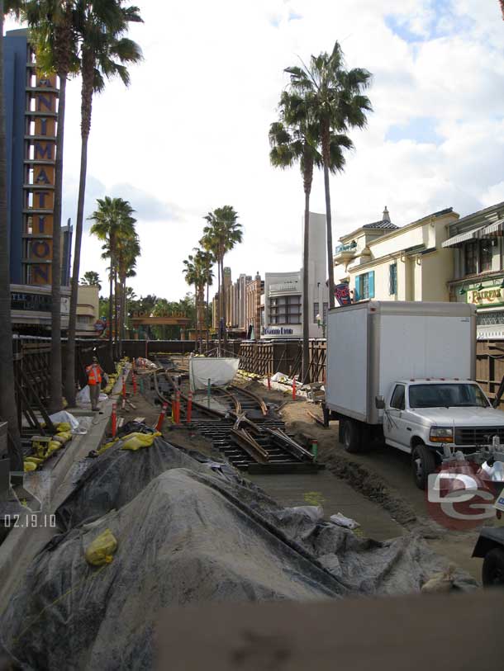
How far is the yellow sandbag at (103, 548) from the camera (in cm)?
496.1
